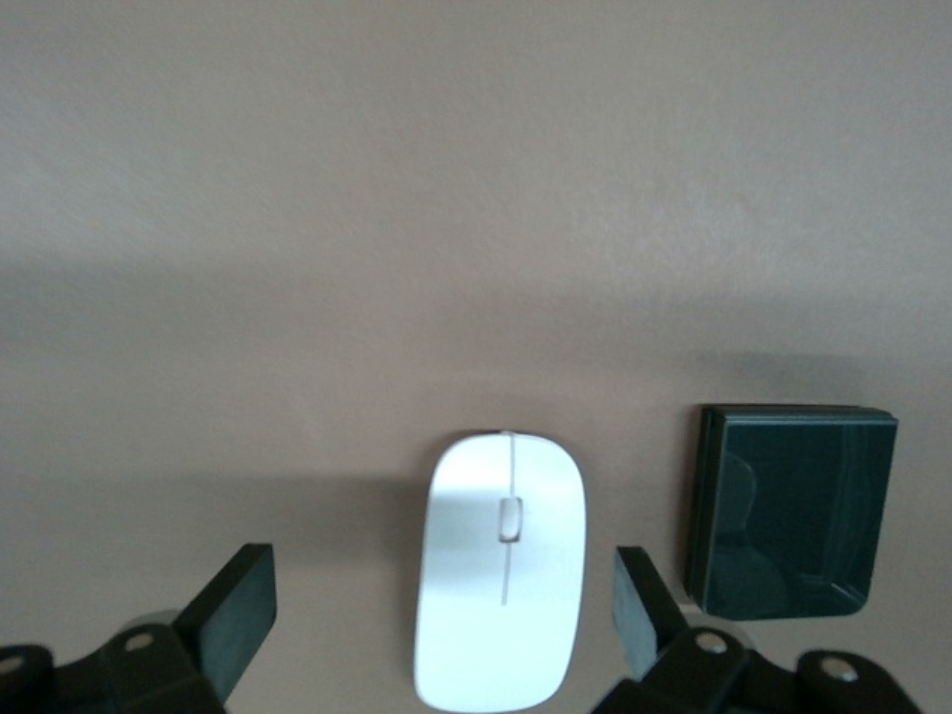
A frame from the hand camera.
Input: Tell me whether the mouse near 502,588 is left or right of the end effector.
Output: right
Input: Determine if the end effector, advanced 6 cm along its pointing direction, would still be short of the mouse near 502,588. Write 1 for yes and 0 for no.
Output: 0
